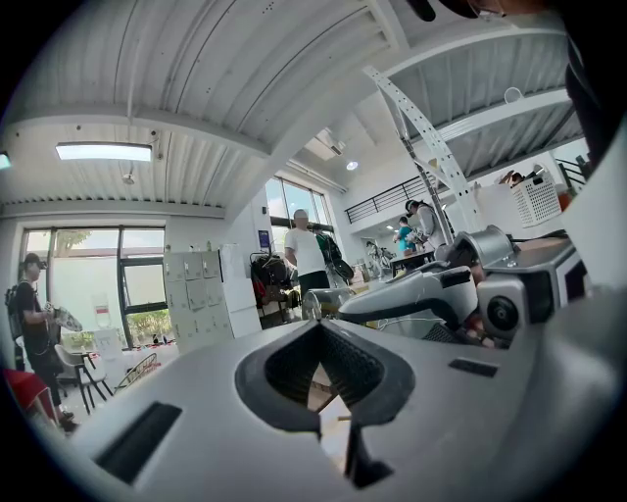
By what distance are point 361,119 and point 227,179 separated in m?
4.867

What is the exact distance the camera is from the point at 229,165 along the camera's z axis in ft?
6.185

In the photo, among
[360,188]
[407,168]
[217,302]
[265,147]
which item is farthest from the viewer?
[360,188]

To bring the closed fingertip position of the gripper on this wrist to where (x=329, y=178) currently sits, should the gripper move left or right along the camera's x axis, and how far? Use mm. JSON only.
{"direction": "right", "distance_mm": 598}

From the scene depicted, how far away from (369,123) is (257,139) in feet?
15.934

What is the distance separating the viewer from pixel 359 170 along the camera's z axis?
671.0cm

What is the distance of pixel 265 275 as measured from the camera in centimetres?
283.1

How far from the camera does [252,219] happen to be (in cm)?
354.5

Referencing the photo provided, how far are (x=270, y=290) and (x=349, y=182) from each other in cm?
667.0

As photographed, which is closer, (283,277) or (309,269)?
(309,269)

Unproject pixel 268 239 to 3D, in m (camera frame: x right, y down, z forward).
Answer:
(-1.247, -0.205, 3.758)

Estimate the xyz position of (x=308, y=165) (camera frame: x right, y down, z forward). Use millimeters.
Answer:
(-360, -3452, 5731)

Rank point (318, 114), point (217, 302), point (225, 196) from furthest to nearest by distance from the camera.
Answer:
point (225, 196), point (217, 302), point (318, 114)

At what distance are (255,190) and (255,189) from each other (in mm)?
29

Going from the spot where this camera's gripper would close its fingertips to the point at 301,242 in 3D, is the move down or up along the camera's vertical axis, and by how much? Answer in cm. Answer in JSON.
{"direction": "up", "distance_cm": 11.0}

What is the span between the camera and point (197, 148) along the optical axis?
1.378 m

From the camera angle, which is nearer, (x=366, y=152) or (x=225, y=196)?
(x=225, y=196)

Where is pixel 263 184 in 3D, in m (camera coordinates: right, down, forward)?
(-0.869, -1.018, 2.218)

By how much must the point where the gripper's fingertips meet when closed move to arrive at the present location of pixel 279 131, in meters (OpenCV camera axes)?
(-0.483, -1.542, 1.481)

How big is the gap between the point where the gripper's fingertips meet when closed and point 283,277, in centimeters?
288.5

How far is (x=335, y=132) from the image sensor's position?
4.502m

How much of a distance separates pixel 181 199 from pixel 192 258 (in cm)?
121.2

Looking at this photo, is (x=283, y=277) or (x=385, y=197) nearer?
(x=283, y=277)

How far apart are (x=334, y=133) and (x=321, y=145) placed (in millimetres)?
647

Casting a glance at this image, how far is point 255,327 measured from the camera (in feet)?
7.703

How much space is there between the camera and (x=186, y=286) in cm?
178.5

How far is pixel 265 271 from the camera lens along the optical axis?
284.1 centimetres
